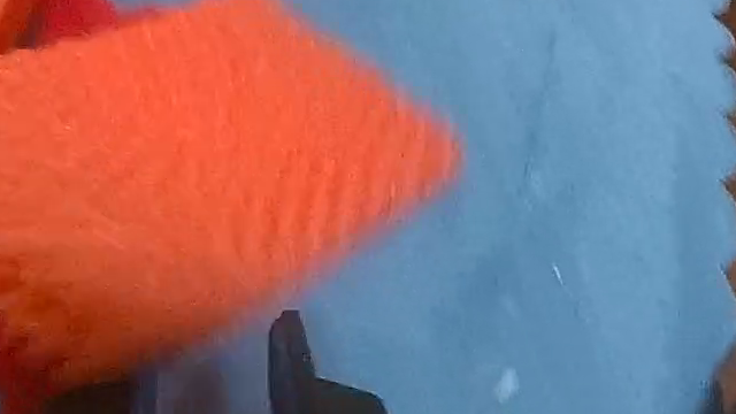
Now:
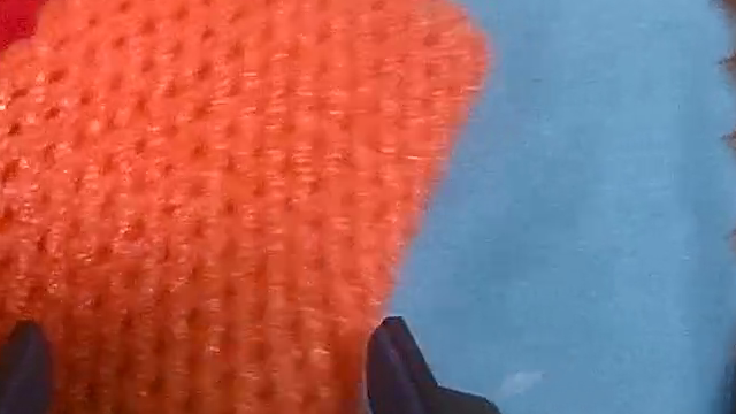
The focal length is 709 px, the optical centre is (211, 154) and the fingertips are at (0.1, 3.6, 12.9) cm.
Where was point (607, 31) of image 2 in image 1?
[609, 91]
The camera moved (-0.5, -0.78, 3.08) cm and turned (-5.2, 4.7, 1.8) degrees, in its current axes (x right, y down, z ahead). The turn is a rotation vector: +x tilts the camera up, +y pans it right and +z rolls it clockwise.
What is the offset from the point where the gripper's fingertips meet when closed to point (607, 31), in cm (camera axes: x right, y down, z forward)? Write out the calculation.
Same point in image 1: (609, 91)
Lens distortion: significant, but it mostly cancels in the depth
With the camera's turn undone = (609, 91) rotated by (5.2, -4.7, -1.8) degrees = (537, 18)
Parallax in x = 537 - 607 = -70 px
Pixels from centre = 537 - 211 = 326 px
Depth = (focal length * move right - pixels from centre * move ahead) / parallax = (709 * (-0.5) - 326 * 3.08) / (-70) = (-354.5 - 1004.08) / (-70) = -1358.58 / (-70) = 19.4 cm
Right of the camera ≈ 12.4 cm
Down from the camera ≈ -3.8 cm
Offset = (right, down, depth) - fingertips = (12.4, -3.8, 19.4) - (0.1, 3.6, 12.9) = (12.3, -7.4, 6.5) cm
Between the fingers? no
